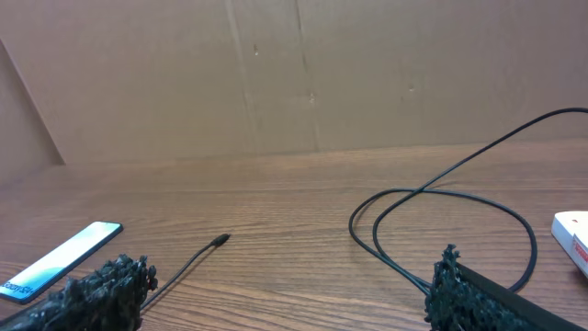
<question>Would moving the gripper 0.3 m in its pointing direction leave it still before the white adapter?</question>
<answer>no</answer>
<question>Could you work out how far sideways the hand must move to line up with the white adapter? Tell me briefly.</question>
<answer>Close to 0.291 m right.</answer>
